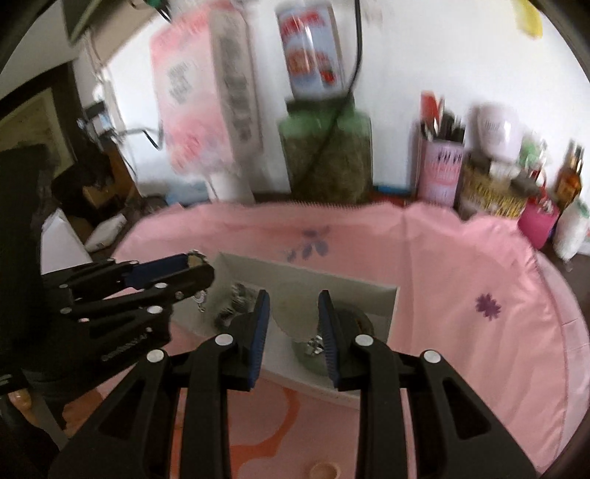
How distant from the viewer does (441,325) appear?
6.57 inches

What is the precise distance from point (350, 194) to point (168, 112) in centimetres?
28.6

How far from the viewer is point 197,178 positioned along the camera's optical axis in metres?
0.470

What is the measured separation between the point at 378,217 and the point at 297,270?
0.457 ft

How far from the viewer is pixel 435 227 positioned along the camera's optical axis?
0.250 metres

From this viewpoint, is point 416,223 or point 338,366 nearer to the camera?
point 338,366

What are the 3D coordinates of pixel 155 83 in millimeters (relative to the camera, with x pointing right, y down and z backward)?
(-206, -238, -230)

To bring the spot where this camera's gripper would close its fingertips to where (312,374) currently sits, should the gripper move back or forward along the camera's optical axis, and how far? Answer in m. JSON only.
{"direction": "forward", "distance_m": 0.034}

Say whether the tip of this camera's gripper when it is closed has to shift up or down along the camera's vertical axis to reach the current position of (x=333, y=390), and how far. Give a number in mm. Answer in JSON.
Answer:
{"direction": "down", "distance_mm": 54}

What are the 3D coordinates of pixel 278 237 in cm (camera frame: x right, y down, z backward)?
(-1.8, -0.6, -29.4)

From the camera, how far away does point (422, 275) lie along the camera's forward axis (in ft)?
0.703

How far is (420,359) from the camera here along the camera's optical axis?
0.204 ft

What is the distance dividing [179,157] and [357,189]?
259 millimetres

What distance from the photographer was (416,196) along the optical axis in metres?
0.281

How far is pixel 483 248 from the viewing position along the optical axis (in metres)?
0.210

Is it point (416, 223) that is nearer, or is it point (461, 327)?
point (461, 327)

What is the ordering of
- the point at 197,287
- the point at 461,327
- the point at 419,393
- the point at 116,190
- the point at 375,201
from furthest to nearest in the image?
the point at 116,190 → the point at 375,201 → the point at 461,327 → the point at 197,287 → the point at 419,393

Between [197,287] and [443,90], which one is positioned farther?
[443,90]

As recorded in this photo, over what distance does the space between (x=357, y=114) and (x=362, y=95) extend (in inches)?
2.63

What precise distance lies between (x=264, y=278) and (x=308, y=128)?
0.173m

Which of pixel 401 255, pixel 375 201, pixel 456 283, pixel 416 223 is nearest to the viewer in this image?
pixel 456 283

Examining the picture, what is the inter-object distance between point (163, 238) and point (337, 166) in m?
0.308

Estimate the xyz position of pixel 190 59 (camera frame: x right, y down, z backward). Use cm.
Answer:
(-12.9, -23.2, -19.5)

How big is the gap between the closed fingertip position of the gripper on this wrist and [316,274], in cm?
6.8

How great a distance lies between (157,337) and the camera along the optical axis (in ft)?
0.263

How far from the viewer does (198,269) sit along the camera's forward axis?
14.5cm

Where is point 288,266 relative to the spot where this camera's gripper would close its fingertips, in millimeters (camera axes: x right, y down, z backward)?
(-5, -14, -74)
